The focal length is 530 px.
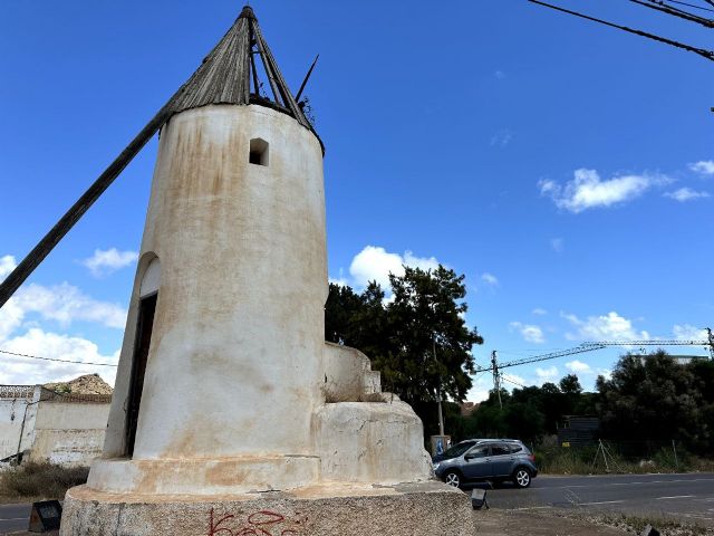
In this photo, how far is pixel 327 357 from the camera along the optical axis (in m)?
7.16

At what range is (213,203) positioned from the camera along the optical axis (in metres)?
6.36

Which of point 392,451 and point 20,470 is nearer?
point 392,451

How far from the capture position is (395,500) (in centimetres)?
552

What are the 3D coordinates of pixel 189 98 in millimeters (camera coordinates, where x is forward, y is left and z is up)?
(7164, 2270, 2285)

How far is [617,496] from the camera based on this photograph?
16234 millimetres

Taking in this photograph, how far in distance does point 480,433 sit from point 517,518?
29.2m

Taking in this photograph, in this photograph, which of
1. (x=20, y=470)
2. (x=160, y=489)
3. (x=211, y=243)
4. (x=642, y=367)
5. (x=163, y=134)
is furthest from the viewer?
(x=642, y=367)

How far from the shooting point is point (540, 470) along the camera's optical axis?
26.8 metres

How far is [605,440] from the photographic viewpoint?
102ft

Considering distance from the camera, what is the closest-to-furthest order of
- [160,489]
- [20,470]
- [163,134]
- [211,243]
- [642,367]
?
[160,489]
[211,243]
[163,134]
[20,470]
[642,367]

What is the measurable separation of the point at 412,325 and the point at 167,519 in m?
23.2

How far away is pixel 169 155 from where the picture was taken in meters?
6.91

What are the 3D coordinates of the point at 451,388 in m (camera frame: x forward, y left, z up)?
(26.69, -4.75, -6.04)

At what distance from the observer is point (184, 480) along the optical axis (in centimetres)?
524

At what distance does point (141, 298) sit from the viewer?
6.92 meters

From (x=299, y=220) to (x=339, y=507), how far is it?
11.2 feet

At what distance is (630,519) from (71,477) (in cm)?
2086

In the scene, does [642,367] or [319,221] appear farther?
[642,367]

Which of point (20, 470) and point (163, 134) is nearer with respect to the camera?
point (163, 134)

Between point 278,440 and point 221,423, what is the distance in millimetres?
656

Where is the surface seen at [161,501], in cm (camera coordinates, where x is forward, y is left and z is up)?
(490, 181, -216)

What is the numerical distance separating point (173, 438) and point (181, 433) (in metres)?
0.09
